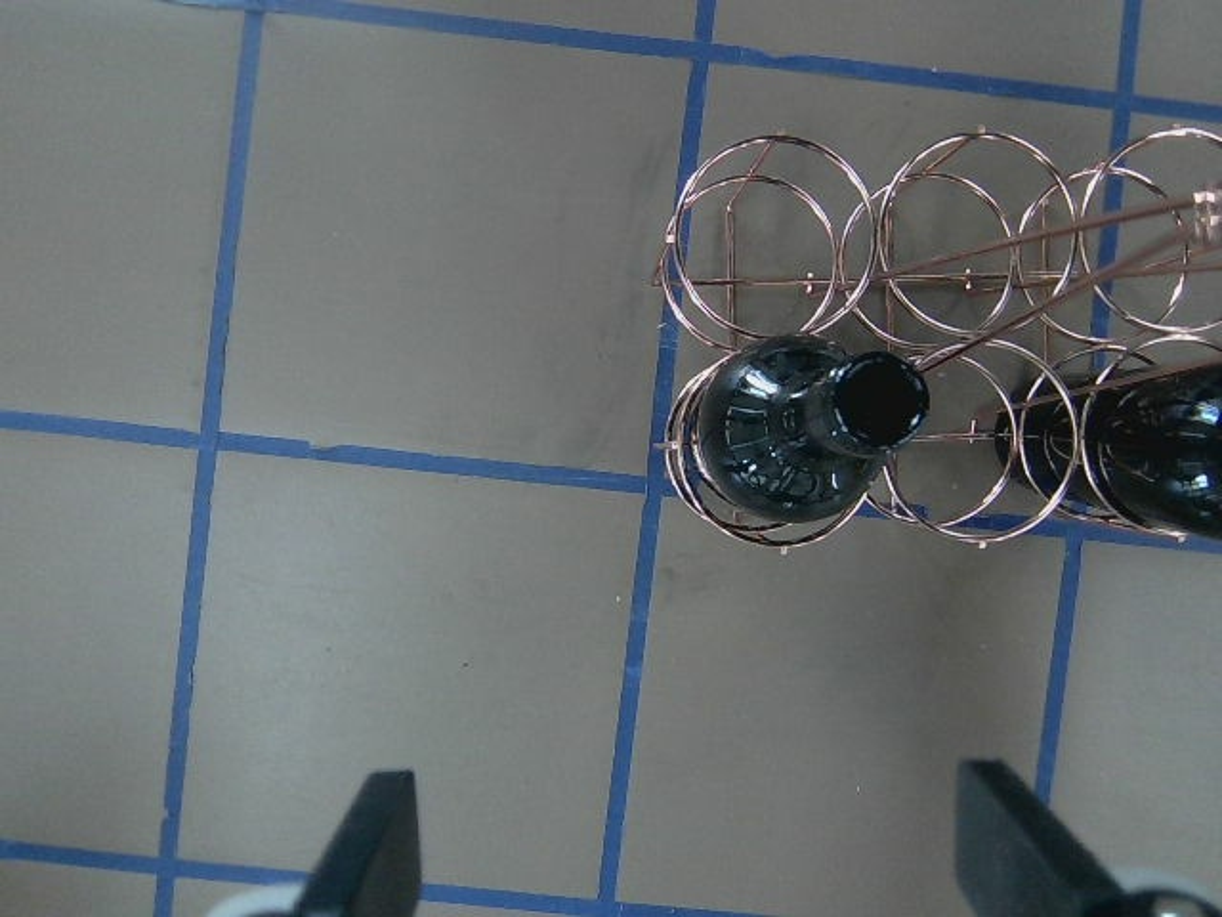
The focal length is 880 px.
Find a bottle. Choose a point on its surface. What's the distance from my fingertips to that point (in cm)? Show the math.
Where the fingertips would meet: at (682, 784), depth ≈ 16.0 cm
Bottle: at (825, 396), depth ≈ 23.7 cm
Ahead = object depth − fingertip depth = 23.7 − 16.0 = 7.7 cm
Right of the fingertips ≈ 4.4 cm
Down from the fingertips ≈ -7.5 cm
Distance = √(ahead² + right² + down²) = √(7.7² + 4.4² + (-7.5)²) = 11.6 cm
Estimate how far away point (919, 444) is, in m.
0.48
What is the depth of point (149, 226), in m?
0.47
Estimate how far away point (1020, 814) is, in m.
0.12
